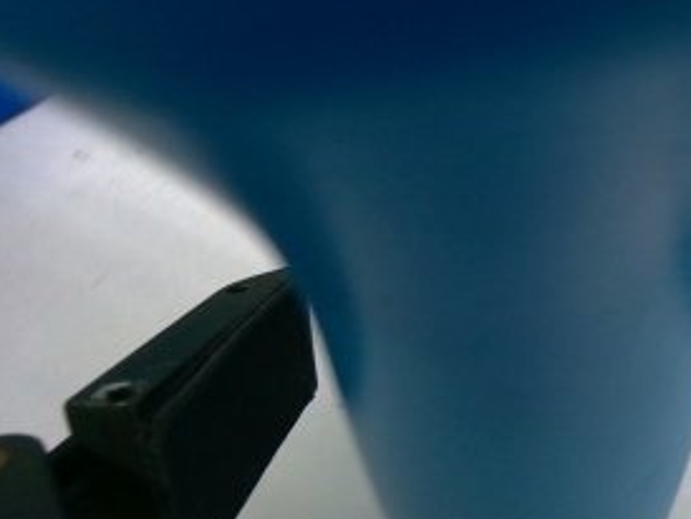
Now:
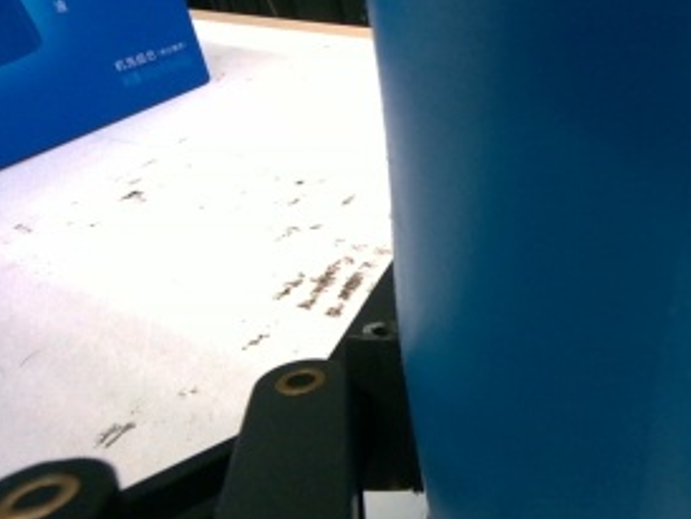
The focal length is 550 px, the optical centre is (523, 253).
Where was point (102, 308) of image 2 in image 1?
[158, 228]
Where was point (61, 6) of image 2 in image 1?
out of view
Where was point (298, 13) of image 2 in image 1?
out of view
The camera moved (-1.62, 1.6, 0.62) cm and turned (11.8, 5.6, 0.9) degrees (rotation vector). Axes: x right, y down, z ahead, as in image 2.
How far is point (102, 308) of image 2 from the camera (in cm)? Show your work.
Match in image 1: (158, 228)
Lens distortion: small
Corrected for the turn = (158, 228) rotated by (-11.8, -5.6, -0.9) degrees = (70, 351)
Shift in y = 351 - 308 = 43 px
Pixels from centre = 351 - 253 = 98 px
Depth = (focal length × move down - pixels from centre × move ahead) / shift = (550 × 1.6 - 98 × 0.62) / 43 = (880 - 60.76) / 43 = 819.24 / 43 = 19.1 cm
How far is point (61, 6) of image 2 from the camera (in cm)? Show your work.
Match in image 1: out of view, so can't triangulate
Estimated depth ≈ 27.9 cm
